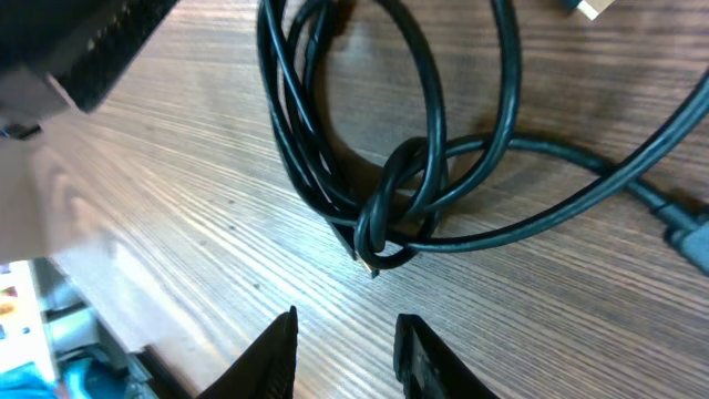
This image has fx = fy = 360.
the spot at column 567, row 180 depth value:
5 in.
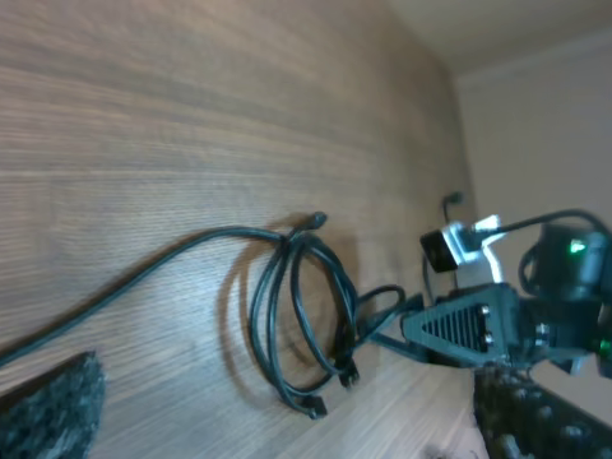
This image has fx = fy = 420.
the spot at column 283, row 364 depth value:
11 in.
